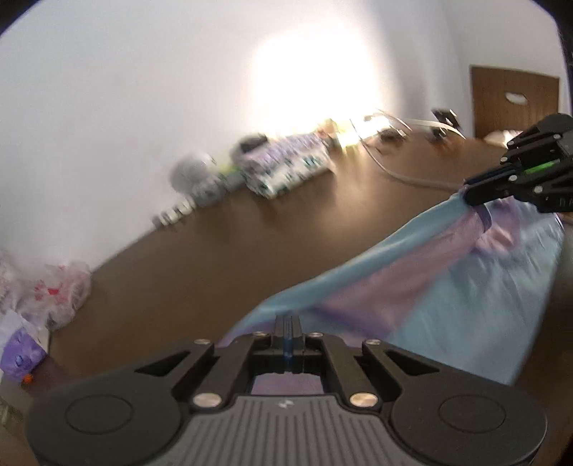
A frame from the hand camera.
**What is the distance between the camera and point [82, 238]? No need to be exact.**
22 inches

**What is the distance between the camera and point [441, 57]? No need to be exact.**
31 inches

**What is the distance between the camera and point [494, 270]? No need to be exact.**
8 inches

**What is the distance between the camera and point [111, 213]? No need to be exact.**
23 inches

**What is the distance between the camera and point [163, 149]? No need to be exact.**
23 inches

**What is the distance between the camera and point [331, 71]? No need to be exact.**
26 inches

